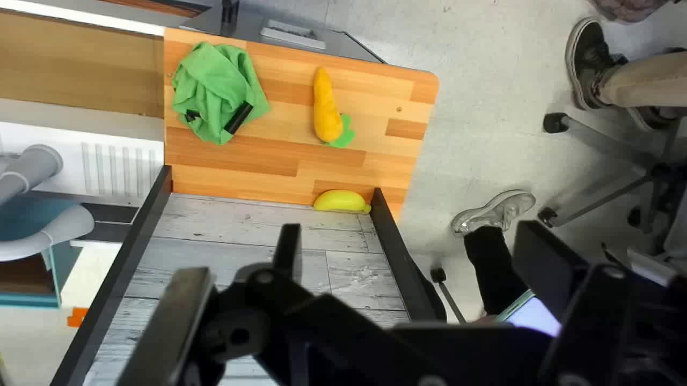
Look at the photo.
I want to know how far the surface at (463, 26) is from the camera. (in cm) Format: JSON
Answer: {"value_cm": 106.4}
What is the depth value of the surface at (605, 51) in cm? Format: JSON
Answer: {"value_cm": 108.1}
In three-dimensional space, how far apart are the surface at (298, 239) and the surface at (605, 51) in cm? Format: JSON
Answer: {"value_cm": 126.0}
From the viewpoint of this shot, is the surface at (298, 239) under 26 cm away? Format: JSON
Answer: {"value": true}
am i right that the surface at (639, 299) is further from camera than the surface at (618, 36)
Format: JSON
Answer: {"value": false}
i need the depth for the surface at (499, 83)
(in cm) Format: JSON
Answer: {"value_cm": 115.7}
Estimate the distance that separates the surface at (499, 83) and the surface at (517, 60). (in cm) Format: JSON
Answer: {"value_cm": 7.6}
